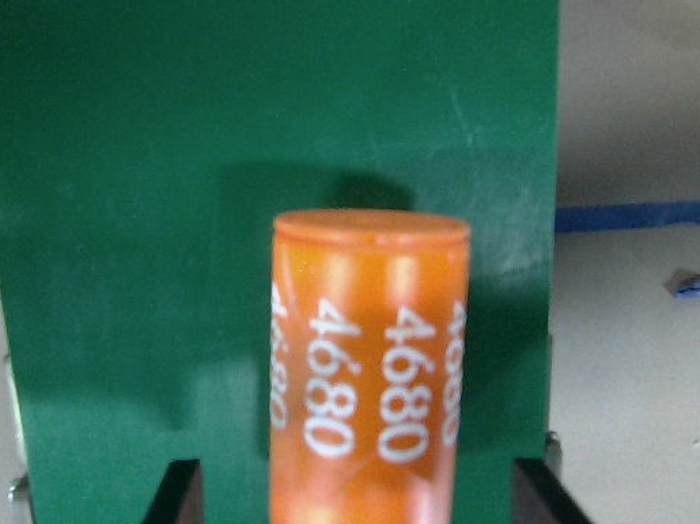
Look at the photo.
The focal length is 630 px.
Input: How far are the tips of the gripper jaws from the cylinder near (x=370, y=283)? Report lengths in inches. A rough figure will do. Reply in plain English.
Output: The cylinder near (x=370, y=283) lies roughly 2 in from the fingertips.
